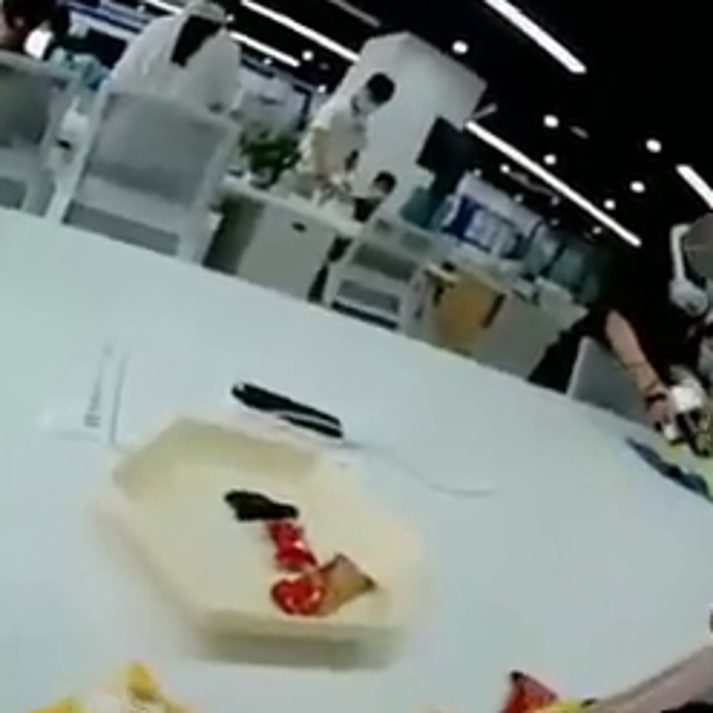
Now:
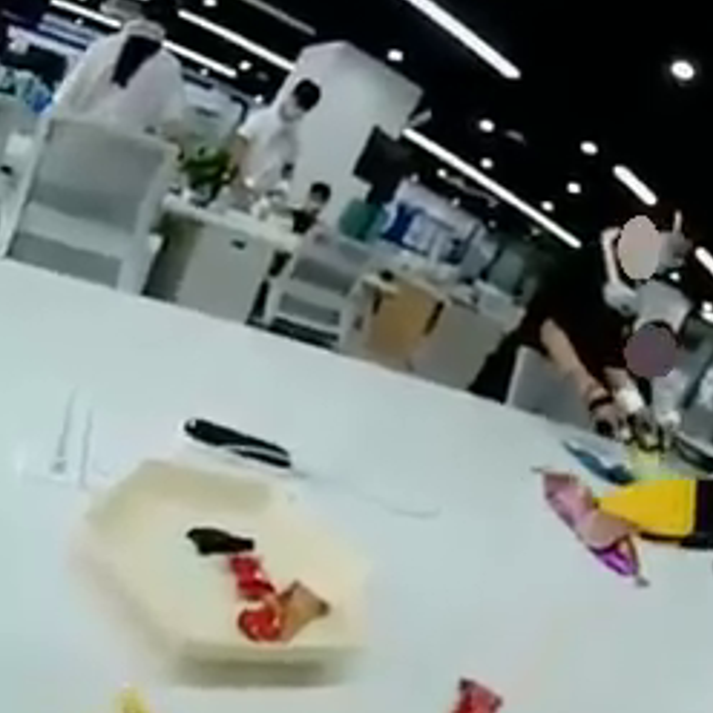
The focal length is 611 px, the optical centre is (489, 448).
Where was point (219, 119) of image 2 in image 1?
[281, 107]
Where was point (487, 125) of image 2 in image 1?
[551, 120]
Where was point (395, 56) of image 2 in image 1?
[459, 48]
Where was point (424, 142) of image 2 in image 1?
[487, 136]
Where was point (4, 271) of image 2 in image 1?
[53, 233]
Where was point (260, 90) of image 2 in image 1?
[322, 80]
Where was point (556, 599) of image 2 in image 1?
[615, 592]
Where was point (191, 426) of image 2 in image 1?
[238, 390]
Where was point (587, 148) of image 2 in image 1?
[652, 145]
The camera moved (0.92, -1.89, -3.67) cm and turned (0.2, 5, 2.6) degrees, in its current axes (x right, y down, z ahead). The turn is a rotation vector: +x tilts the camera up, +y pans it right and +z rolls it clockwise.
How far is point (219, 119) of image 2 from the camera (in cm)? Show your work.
Same point in image 1: (281, 107)
Lens distortion: too large to triangulate
Depth by eye: about 505.3 cm
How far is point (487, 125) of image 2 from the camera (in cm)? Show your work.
Same point in image 1: (551, 120)
Lens distortion: too large to triangulate
Depth by eye: about 522.4 cm
